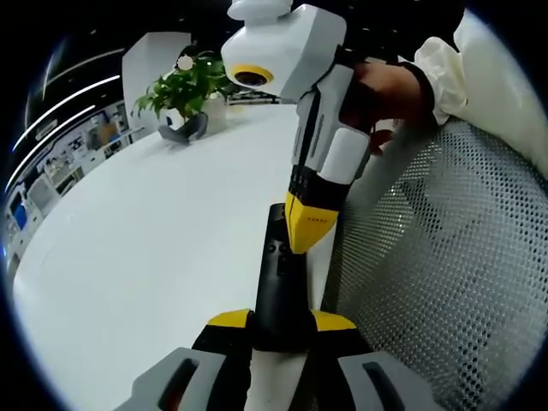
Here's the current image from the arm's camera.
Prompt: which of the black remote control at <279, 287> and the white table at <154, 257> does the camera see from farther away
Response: white table

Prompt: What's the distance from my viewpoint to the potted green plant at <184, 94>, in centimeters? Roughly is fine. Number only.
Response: 43

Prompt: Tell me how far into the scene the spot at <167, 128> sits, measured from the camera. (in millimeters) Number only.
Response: 400

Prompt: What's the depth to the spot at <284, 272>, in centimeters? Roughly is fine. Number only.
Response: 13

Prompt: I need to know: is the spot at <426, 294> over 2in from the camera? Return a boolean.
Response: true

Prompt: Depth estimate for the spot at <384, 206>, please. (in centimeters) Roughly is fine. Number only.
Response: 15

